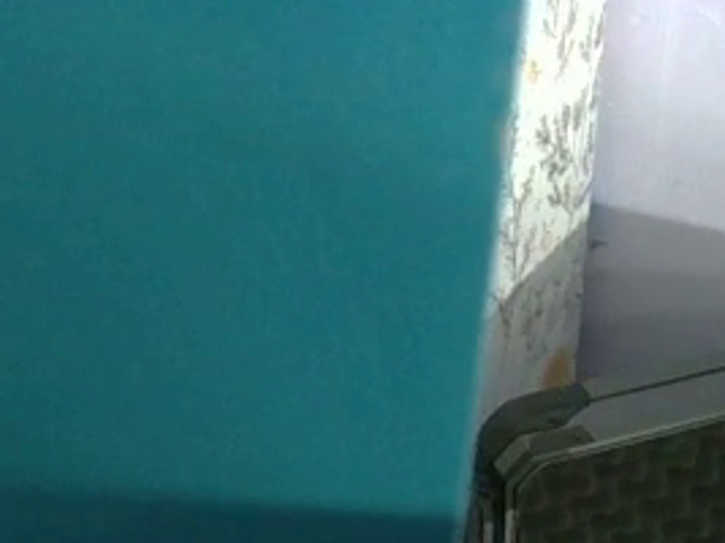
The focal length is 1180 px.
Let me check the distance from the point at (180, 310) to the point at (604, 484). [cm] Just the number.
46.3
I need to know which is nearer the camera, the point at (177, 400) or the point at (604, 484).
point at (177, 400)
Depth to the point at (142, 251), please. [cm] Just the number.
4.9
